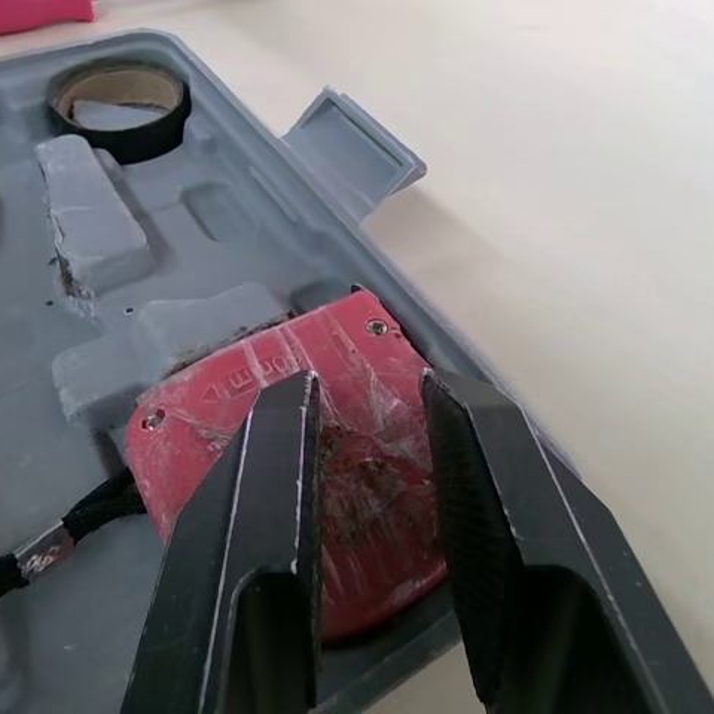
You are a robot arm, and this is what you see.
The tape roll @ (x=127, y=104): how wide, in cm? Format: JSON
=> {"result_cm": 4.1}
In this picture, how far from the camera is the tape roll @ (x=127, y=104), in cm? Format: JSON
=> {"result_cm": 18.6}
